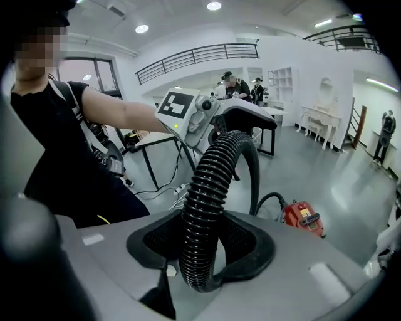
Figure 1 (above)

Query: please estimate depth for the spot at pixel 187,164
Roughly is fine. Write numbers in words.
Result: One hundred seventy-four centimetres
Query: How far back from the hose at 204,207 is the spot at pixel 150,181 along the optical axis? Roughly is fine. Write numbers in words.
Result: One hundred forty-nine centimetres
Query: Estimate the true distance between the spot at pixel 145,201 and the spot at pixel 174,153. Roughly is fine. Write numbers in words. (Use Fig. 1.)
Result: One hundred twenty-nine centimetres
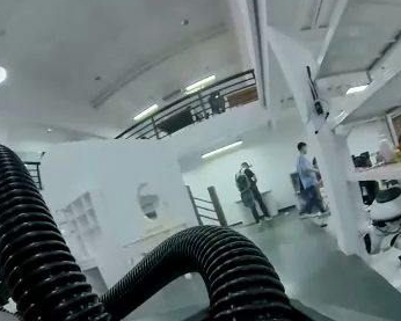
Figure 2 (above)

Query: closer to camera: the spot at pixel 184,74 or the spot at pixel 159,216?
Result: The spot at pixel 159,216
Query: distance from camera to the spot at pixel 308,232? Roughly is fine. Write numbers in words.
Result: Two hundred three centimetres
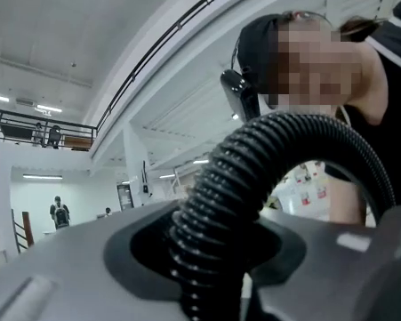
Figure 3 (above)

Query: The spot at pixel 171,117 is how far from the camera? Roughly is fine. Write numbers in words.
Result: Two hundred fifty-seven centimetres
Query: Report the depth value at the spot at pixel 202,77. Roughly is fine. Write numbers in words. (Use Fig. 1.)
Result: Three hundred sixty-nine centimetres
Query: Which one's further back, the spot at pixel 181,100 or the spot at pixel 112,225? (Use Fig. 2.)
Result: The spot at pixel 181,100
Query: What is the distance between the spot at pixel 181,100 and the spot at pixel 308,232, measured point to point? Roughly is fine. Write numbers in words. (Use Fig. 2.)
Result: Four hundred thirty-six centimetres
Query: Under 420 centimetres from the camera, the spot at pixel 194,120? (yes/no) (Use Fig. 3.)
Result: Yes
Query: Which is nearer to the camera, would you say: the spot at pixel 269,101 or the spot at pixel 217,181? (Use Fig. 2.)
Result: The spot at pixel 269,101
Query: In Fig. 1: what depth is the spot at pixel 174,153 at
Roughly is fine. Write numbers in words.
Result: Two hundred twenty-one centimetres
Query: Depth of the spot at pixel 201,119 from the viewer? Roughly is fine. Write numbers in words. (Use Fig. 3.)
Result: Three hundred five centimetres
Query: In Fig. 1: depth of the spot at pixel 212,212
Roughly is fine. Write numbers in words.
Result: Eight centimetres
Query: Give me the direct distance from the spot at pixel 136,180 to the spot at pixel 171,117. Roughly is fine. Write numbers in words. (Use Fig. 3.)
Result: One hundred forty-seven centimetres
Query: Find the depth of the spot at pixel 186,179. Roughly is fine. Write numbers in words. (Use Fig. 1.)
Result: One hundred forty-one centimetres
